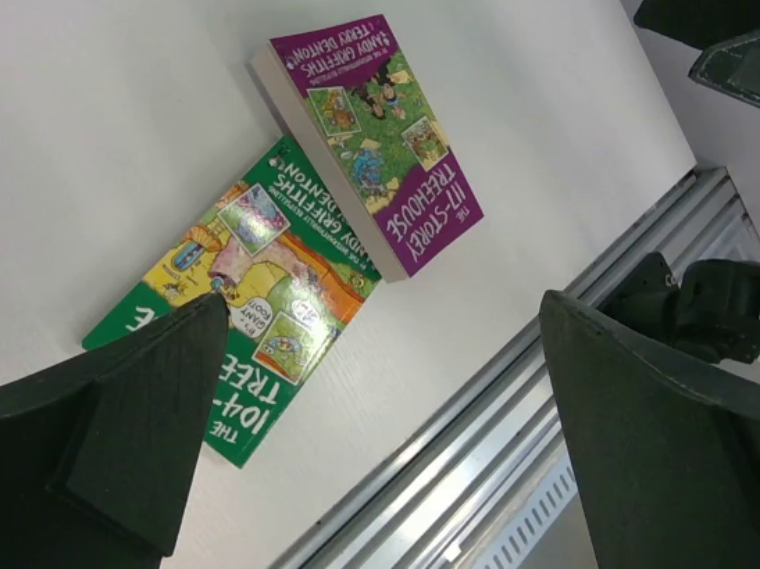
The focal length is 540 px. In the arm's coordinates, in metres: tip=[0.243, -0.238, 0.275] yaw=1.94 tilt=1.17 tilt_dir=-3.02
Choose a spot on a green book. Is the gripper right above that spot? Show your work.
Green book: pixel (277, 249)
Going straight down, the gripper lands at: (200, 342)
Gap right in the picture ≈ 0.044 m
Gap up in the picture ≈ 0.066 m
Picture right, in the arm's axes = (cos(yaw), sin(yaw)) = (cos(1.94), sin(1.94)) = (-0.361, 0.933)
Picture up, in the arm's axes = (-sin(yaw), cos(yaw)) = (-0.933, -0.361)
Move = gap right · picture right + gap up · picture up = 0.044 · (-0.361, 0.933) + 0.066 · (-0.933, -0.361) = (-0.077, 0.017) m
New position = tip + move = (0.243, -0.238) + (-0.077, 0.017) = (0.166, -0.221) m
Length of the move = √((-0.077)² + 0.017²) = 0.079 m
Lined up (within 0.02 m)? 0.079 ≥ 0.02, so no
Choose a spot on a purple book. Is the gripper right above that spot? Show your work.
Purple book: pixel (341, 83)
Going straight down, the gripper lands at: (200, 342)
Gap right in the picture ≈ 0.082 m
Gap up in the picture ≈ 0.196 m
Picture right, in the arm's axes = (cos(yaw), sin(yaw)) = (cos(1.94), sin(1.94)) = (-0.361, 0.933)
Picture up, in the arm's axes = (-sin(yaw), cos(yaw)) = (-0.933, -0.361)
Move = gap right · picture right + gap up · picture up = 0.082 · (-0.361, 0.933) + 0.196 · (-0.933, -0.361) = (-0.212, 0.006) m
New position = tip + move = (0.243, -0.238) + (-0.212, 0.006) = (0.031, -0.232) m
Length of the move = √((-0.212)² + 0.006²) = 0.212 m
Lined up (within 0.02 m)? 0.212 ≥ 0.02, so no
